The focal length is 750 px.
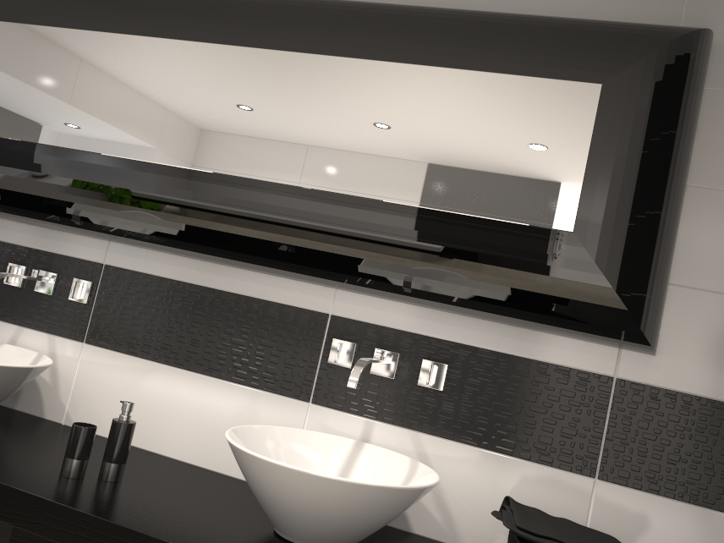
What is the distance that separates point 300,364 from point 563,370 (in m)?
0.79

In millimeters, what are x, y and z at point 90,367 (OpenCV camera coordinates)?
(-916, 324, 2579)

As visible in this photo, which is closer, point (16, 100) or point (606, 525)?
point (606, 525)

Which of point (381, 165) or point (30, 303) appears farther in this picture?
point (30, 303)

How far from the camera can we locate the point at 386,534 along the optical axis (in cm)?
209

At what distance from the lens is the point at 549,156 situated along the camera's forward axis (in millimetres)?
1914

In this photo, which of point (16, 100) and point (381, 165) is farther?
point (16, 100)

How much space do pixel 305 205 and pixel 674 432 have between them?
1.17 metres

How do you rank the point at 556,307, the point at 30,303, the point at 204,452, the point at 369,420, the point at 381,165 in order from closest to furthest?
the point at 556,307 < the point at 381,165 < the point at 369,420 < the point at 204,452 < the point at 30,303

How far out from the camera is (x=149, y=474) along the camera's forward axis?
7.17 feet

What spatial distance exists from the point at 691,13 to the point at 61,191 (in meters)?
1.99

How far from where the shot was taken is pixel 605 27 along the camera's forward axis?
1967mm

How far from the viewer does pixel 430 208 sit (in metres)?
2.00

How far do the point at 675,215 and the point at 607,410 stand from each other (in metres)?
0.56

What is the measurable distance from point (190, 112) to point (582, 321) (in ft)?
4.26

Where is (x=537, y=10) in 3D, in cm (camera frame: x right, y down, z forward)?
(53, -79, 224)

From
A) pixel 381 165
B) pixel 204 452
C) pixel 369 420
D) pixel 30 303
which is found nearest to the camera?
pixel 381 165

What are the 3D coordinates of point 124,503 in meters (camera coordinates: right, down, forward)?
(-0.58, 0.57, 1.88)

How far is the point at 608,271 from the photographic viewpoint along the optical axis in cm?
185

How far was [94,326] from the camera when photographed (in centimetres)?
260

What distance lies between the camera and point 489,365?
216 cm

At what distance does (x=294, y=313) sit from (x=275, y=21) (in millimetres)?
894

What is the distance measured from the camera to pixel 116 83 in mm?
2379
